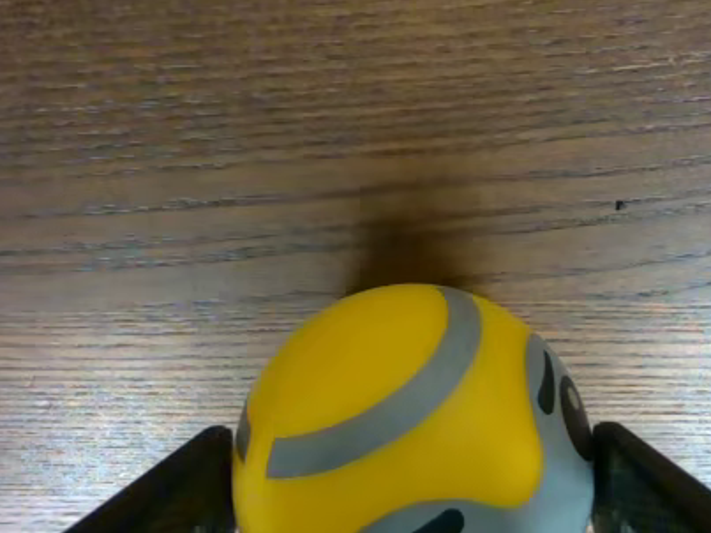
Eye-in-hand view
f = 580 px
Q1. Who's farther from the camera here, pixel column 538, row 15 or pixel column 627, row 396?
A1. pixel column 627, row 396

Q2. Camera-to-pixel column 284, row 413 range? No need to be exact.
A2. 3 in

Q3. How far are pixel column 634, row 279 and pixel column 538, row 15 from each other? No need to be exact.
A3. 2 in

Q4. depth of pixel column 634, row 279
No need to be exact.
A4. 4 in

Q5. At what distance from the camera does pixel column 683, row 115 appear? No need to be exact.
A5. 4 in

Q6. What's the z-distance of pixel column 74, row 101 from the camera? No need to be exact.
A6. 5 in

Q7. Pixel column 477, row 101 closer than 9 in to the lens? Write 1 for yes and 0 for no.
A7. 1

